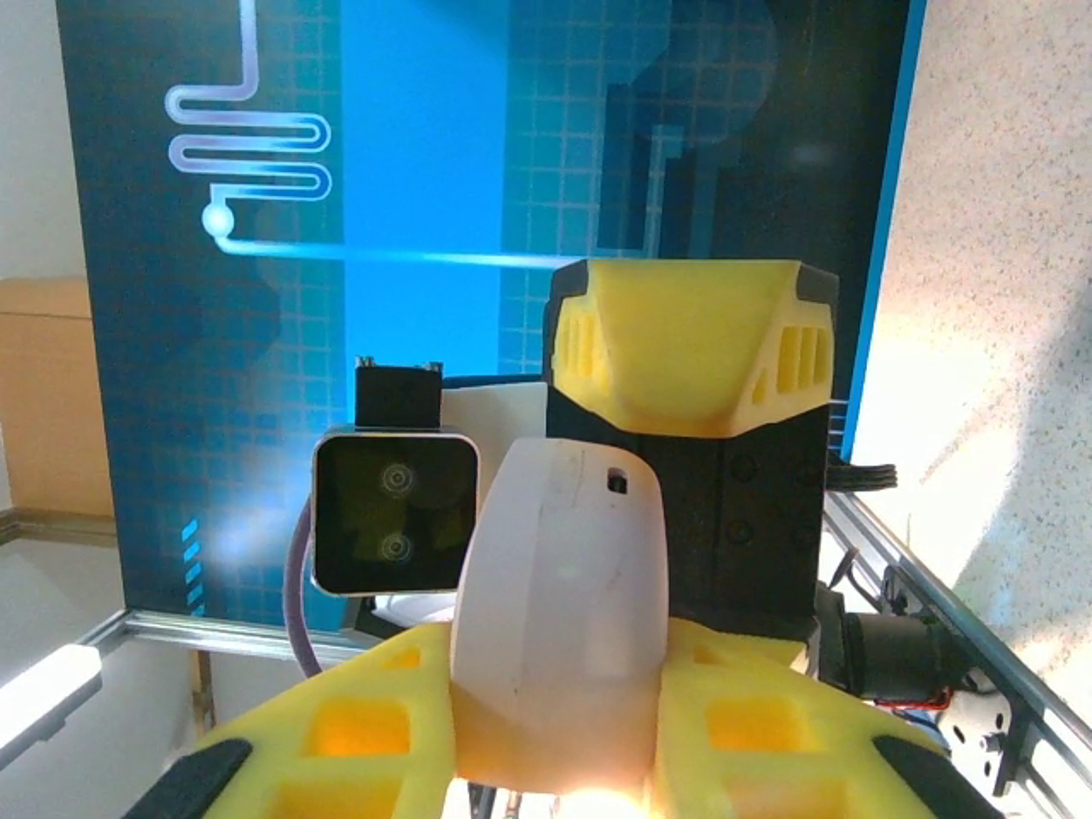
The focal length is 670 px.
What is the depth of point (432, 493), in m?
0.169
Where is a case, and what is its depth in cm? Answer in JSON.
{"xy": [562, 598], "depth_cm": 8.0}
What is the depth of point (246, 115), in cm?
76.7
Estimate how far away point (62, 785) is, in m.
1.904
